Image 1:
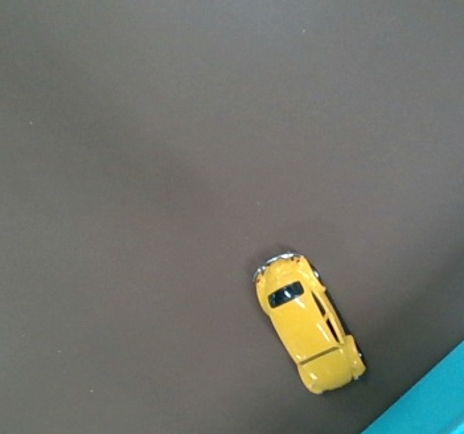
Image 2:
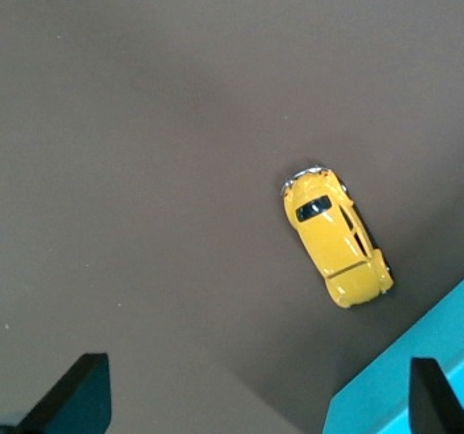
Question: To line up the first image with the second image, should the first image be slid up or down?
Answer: Up

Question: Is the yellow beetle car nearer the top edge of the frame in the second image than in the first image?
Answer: Yes

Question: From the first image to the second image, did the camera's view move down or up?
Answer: Down

